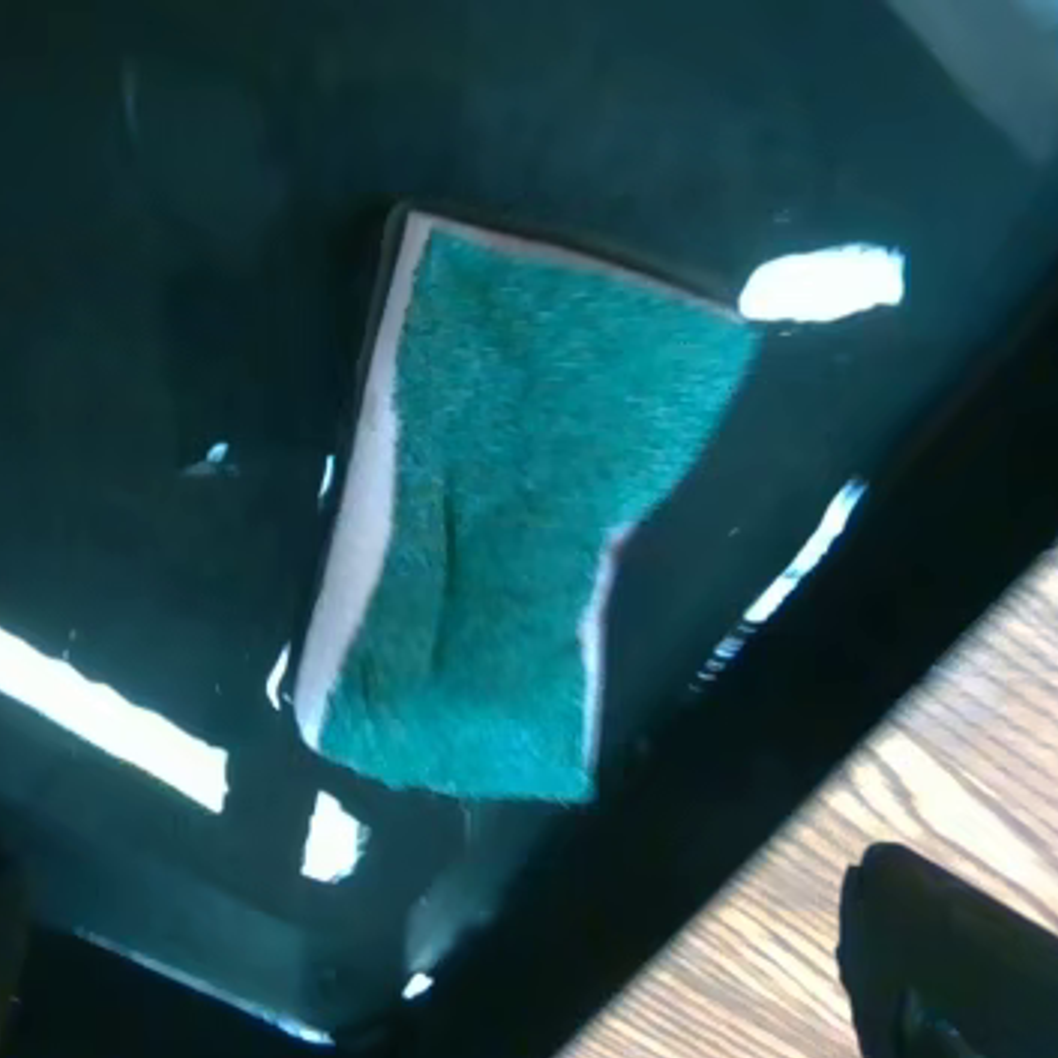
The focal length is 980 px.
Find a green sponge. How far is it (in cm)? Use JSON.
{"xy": [555, 370], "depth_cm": 14.0}
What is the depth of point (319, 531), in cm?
17.9
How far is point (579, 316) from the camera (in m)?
0.138
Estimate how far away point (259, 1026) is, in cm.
22.3
